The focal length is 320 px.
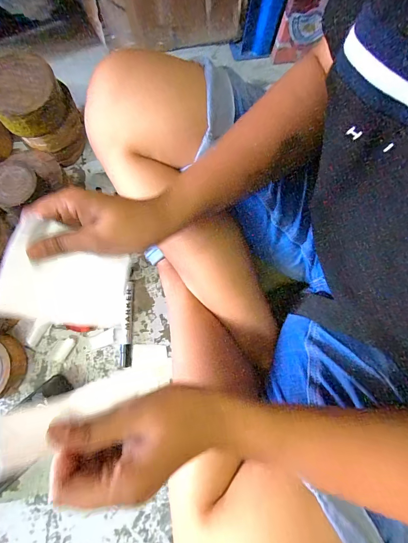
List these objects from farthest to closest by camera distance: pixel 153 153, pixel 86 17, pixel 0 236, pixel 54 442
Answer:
pixel 86 17, pixel 0 236, pixel 153 153, pixel 54 442

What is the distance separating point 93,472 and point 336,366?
0.252 m

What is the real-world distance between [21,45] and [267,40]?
0.482 m

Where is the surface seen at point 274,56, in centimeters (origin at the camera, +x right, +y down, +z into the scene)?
(12.0, -38.1, 55.8)

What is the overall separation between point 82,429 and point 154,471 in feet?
0.183

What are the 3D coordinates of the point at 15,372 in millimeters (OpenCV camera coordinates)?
(-284, 150, 455)

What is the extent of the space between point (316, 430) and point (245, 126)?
0.880 feet

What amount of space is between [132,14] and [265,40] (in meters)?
0.228

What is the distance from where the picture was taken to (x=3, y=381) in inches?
17.16

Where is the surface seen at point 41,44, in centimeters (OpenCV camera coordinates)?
(-33.3, -46.4, 59.7)

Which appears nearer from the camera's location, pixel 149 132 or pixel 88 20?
pixel 149 132

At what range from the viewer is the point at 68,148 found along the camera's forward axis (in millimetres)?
512

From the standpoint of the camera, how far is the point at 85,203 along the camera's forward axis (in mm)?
251

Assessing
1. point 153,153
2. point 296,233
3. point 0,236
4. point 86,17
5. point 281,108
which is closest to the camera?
point 281,108

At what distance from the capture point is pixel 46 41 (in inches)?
23.29

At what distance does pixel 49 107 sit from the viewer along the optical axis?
0.418 meters

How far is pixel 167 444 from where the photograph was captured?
21.5 centimetres

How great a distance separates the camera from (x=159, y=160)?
13.37 inches

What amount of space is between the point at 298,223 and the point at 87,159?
0.393 m

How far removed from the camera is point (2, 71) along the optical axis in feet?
1.321

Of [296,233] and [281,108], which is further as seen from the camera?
[296,233]

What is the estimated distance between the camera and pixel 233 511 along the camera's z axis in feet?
0.966

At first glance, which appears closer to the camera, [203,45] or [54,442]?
[54,442]
